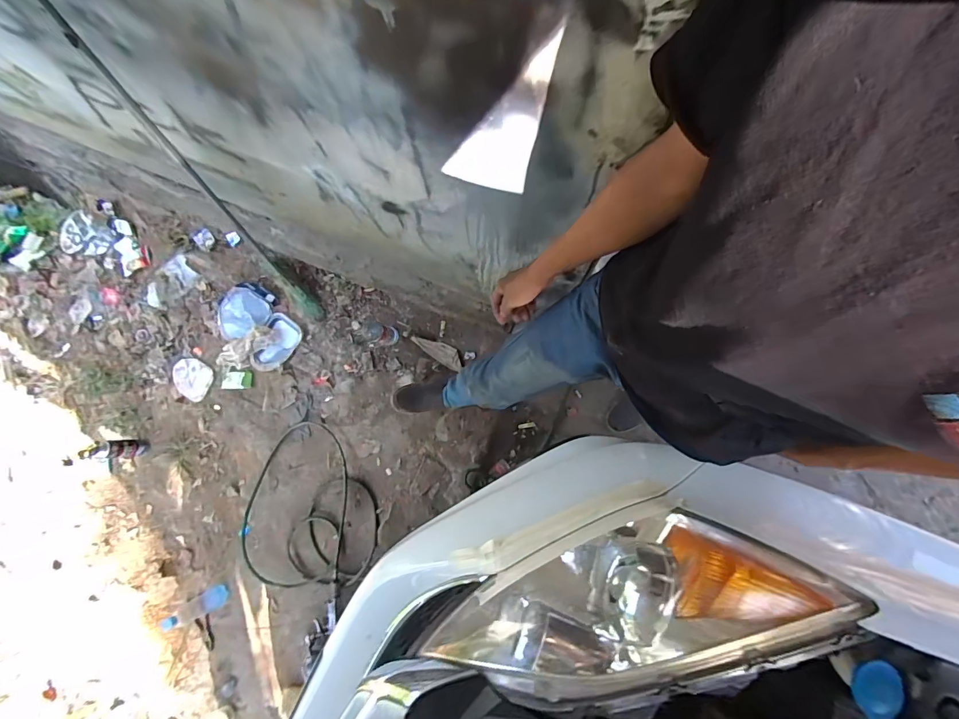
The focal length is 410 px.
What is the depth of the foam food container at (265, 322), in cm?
160.1
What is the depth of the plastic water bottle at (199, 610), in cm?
136.5
